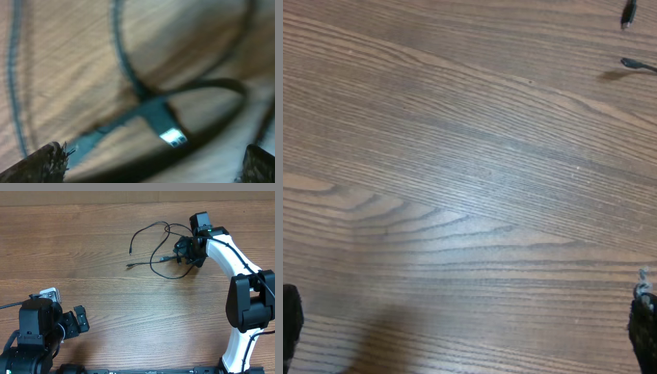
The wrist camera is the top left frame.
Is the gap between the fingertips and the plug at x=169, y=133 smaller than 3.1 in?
yes
